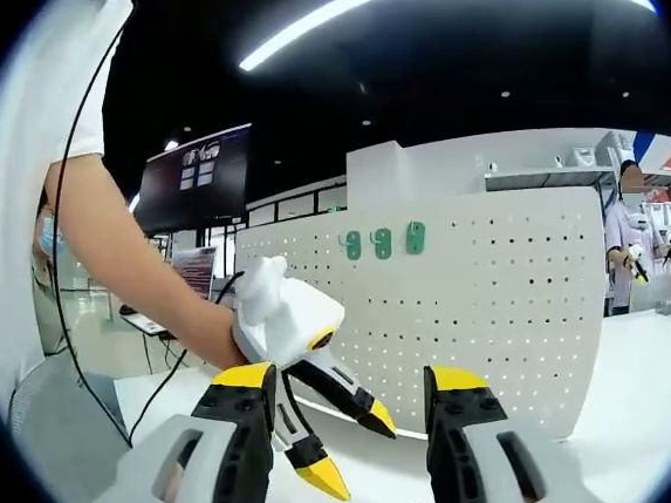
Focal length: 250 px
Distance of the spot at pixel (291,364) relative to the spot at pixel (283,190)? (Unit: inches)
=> My estimate is 183 in.
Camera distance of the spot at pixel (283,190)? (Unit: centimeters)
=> 455 cm from the camera.
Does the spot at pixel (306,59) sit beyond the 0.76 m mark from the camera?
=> Yes
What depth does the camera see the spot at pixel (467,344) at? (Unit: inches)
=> 11 in from the camera.
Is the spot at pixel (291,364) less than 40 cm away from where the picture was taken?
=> Yes
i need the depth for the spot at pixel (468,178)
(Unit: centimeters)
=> Its depth is about 243 cm.
